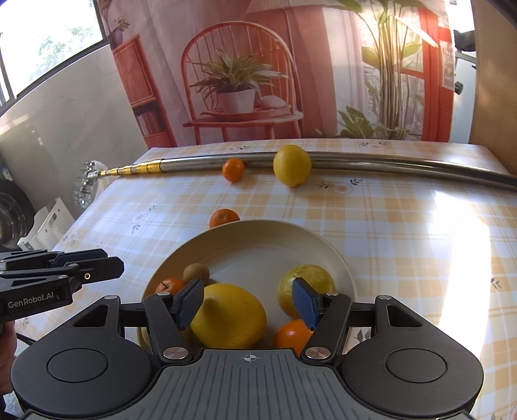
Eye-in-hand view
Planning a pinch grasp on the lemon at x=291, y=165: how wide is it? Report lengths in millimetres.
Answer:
About 56 millimeters.
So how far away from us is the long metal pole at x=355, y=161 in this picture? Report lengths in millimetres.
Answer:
About 332 millimeters.
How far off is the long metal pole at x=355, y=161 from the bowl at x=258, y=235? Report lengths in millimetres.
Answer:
About 199 millimeters.
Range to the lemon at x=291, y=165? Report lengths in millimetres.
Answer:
About 314 millimeters.
